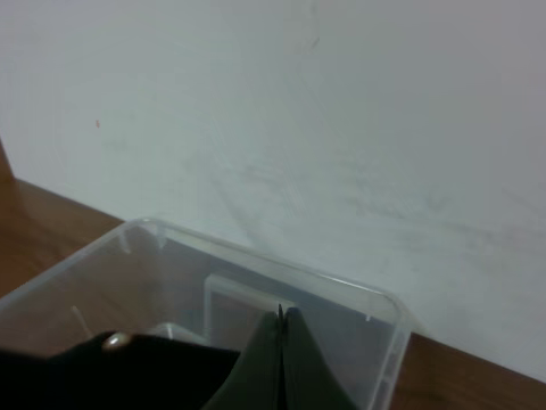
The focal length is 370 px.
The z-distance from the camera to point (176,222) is 0.549 metres.
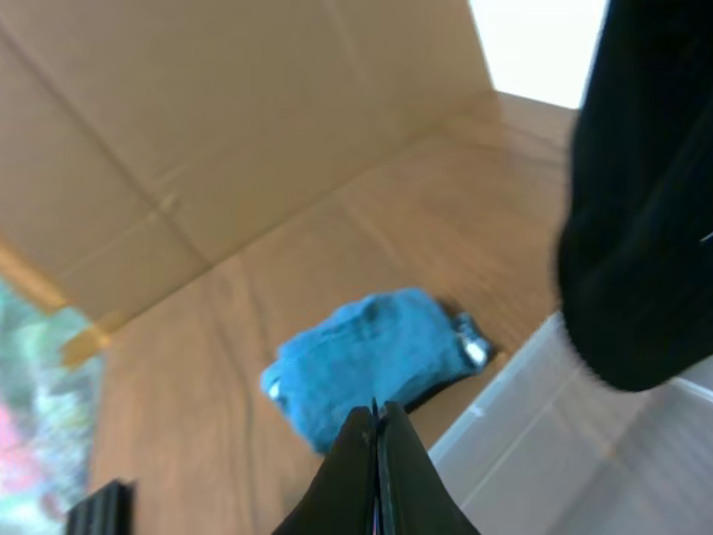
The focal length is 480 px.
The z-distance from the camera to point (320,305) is 0.615 metres.
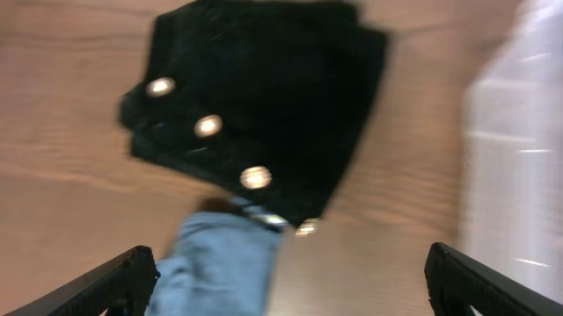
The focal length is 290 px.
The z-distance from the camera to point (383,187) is 0.342 metres.
